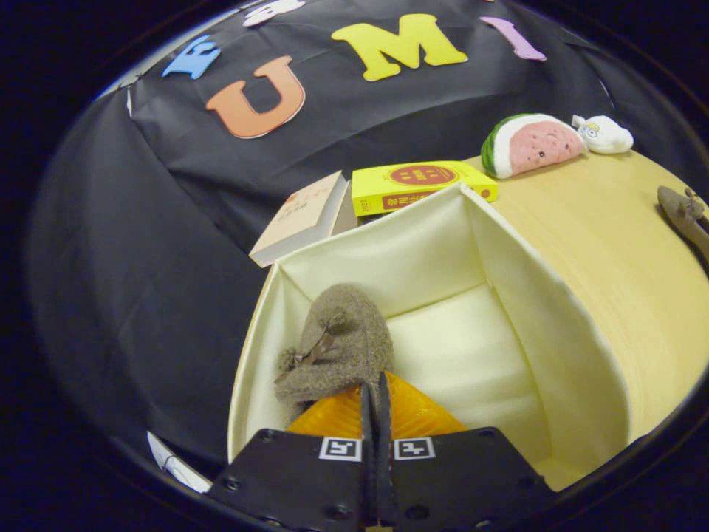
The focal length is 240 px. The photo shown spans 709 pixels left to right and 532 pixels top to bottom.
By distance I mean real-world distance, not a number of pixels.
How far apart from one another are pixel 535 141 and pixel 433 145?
0.365 m

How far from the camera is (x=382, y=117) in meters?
0.580

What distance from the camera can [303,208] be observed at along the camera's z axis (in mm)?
467

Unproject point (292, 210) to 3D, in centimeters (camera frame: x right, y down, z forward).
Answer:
(-14.0, -13.8, 50.1)

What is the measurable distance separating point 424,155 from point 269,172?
0.512 metres

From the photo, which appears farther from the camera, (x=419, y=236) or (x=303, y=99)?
(x=303, y=99)

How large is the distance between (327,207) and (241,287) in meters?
0.625

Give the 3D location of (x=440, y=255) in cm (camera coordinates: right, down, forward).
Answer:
(7.8, -1.1, 20.7)

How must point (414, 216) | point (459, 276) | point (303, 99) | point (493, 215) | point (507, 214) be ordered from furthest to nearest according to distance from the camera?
point (303, 99) > point (507, 214) > point (459, 276) > point (414, 216) > point (493, 215)

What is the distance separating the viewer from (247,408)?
0.115 m

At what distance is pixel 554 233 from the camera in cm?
25.6

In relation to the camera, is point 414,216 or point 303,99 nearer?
point 414,216

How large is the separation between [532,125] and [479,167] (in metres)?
0.206

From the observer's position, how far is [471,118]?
0.544 m

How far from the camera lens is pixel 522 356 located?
0.526ft

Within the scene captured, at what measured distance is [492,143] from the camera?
0.363 meters

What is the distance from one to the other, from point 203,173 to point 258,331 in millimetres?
833

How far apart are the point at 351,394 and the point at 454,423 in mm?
58

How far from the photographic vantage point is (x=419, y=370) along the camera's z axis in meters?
0.209

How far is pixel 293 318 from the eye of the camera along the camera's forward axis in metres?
0.212

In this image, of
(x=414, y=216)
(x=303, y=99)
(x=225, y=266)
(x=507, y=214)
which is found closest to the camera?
(x=414, y=216)

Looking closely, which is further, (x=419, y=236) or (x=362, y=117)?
(x=362, y=117)

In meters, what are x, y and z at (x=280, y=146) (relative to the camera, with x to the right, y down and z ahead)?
(-0.253, -0.439, 0.651)
